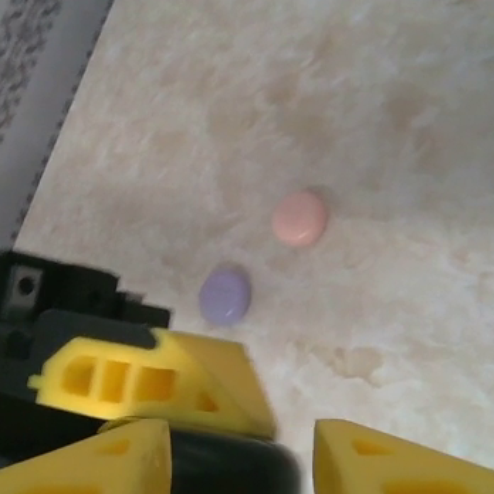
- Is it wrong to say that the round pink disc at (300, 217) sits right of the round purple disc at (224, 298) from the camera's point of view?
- no
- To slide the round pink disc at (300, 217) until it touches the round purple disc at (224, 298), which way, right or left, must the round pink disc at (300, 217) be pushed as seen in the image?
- left
